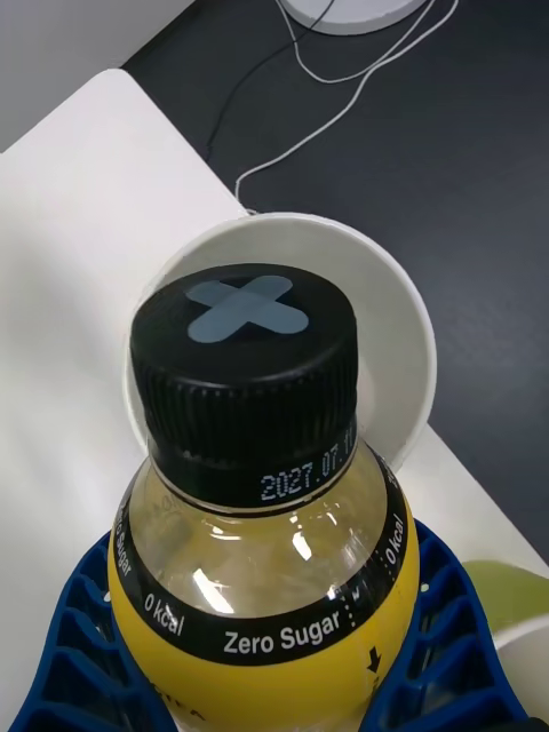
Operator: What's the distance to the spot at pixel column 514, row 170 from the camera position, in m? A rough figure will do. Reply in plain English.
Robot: The scene depth at the spot at pixel column 514, row 170 is 1.3m.
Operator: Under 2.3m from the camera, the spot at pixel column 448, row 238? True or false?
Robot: True
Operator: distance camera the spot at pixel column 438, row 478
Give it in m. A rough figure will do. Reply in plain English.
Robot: The distance between the camera and the spot at pixel column 438, row 478 comes out to 0.5m.
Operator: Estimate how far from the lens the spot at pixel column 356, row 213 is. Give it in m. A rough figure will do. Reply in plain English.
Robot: The depth of the spot at pixel column 356, row 213 is 1.3m.
